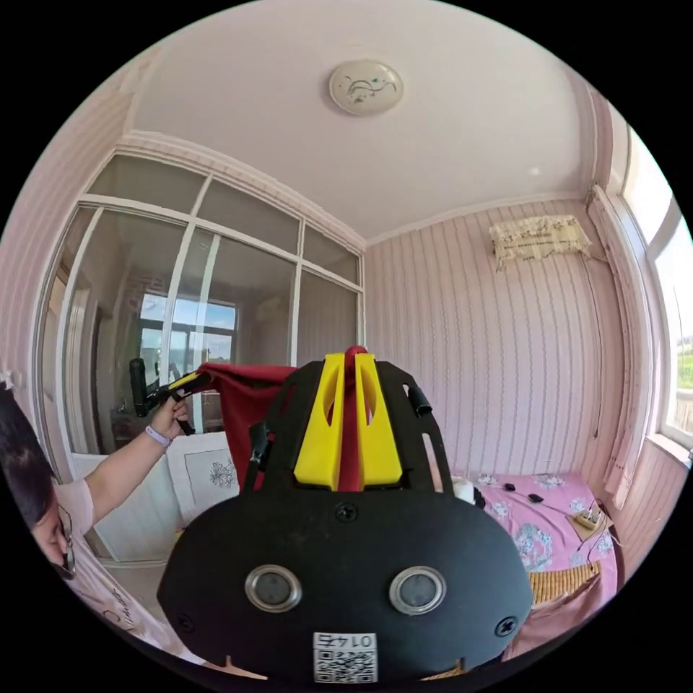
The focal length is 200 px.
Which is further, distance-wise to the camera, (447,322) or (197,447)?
(447,322)

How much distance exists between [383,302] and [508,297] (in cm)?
125.7

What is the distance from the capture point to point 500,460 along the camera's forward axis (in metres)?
1.196

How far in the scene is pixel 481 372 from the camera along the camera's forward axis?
1.413m

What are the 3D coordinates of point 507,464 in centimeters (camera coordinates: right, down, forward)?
(125.7, 86.6, 114.4)

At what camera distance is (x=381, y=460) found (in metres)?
0.062

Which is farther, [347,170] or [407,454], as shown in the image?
[347,170]

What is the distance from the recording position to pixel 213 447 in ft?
3.478

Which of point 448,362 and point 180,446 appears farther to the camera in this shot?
point 448,362

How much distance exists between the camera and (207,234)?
1.164 meters

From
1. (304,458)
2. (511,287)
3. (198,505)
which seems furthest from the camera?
(511,287)

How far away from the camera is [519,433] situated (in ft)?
3.706

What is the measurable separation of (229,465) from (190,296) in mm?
1189

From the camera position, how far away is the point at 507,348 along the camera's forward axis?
4.154 feet

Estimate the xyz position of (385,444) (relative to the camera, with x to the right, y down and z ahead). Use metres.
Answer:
(0.014, 0.032, 0.068)

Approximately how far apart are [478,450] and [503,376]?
0.632 metres

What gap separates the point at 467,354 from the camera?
59.64 inches

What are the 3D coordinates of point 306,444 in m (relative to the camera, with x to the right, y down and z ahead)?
(-0.015, 0.033, 0.068)

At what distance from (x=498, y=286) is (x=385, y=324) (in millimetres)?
1179

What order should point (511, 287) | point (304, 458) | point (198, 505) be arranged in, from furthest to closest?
point (511, 287)
point (198, 505)
point (304, 458)

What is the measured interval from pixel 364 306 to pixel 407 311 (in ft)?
1.865

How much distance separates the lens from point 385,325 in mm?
2127

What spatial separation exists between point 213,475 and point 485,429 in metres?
2.017
